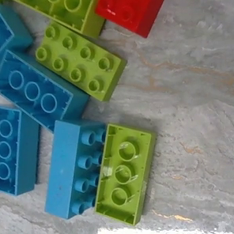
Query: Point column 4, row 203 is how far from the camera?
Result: 27.3 cm
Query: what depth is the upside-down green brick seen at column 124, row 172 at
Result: 21.0 cm
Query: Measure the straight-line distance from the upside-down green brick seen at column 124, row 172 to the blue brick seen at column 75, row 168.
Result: 3.3 cm
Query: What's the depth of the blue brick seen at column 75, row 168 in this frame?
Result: 20.1 cm
